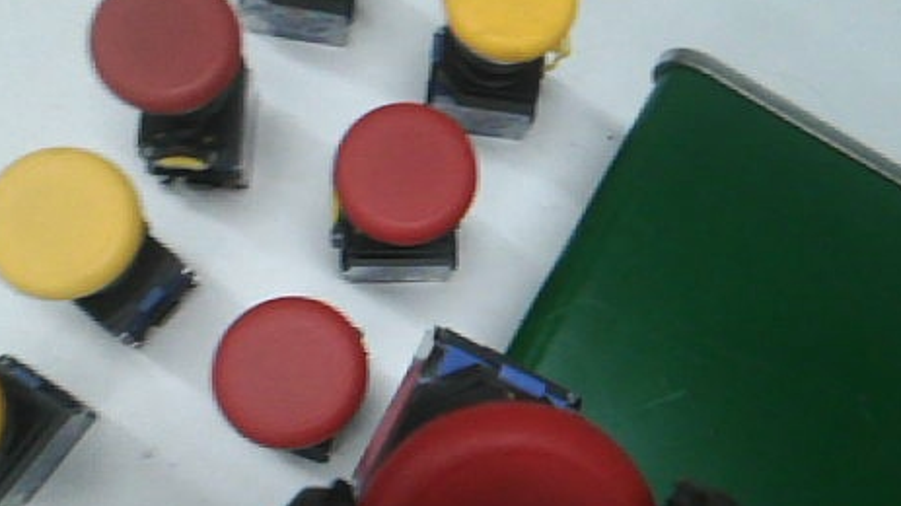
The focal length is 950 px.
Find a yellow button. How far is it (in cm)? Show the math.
Pixel: (61, 213)
Opposite edges: (63, 148), (63, 298)
Size in the image = 298 − 148 = 150 px
Actual size ≈ 3.7 cm
Distance = focal length × actual size / size in the image = 950 × 3.7 / 150 = 23.4 cm
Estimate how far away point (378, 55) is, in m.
0.335
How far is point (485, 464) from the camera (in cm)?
11.4
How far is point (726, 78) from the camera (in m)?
0.272
